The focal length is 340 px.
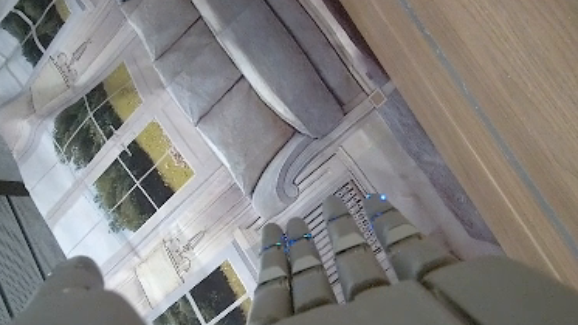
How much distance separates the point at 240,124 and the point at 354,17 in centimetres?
28.7

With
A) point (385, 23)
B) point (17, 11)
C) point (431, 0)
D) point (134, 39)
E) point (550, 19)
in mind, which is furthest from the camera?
point (17, 11)

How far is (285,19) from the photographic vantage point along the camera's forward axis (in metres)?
0.752

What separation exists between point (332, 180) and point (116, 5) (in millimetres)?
663

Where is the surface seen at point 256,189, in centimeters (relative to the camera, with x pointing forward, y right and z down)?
(72.7, -7.1, 5.6)

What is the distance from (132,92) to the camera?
2.624 feet

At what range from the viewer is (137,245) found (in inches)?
30.99

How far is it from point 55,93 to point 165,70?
346mm

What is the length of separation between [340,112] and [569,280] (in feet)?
1.408

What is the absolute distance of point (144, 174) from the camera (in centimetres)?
78.0

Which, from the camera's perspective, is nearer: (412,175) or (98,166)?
(412,175)

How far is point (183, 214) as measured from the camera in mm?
768

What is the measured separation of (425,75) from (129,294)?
0.746 meters

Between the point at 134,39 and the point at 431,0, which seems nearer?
the point at 431,0

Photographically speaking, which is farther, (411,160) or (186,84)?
(186,84)

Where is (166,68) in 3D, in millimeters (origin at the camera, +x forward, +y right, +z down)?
(792, -279, -189)

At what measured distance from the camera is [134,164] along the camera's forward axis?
78.3cm

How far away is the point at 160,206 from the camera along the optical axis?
2.550ft

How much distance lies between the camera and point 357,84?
714mm

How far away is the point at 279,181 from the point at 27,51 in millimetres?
803

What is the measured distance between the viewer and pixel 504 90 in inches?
13.64

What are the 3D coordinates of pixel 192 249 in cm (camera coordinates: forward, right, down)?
(74.8, -21.9, 18.4)

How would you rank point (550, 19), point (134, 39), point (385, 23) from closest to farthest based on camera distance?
point (550, 19)
point (385, 23)
point (134, 39)
